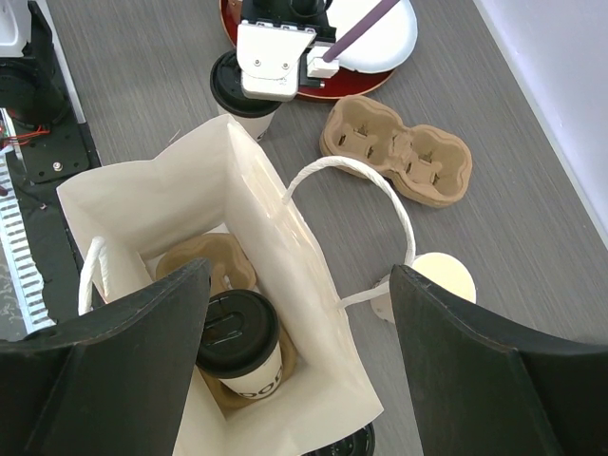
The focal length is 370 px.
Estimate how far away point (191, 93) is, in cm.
53.2
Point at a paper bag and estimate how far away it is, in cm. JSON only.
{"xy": [214, 178], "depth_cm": 31.0}
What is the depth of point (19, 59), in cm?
35.1
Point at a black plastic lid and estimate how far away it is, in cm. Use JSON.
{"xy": [239, 339], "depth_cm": 33.7}
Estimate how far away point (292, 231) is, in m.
0.264
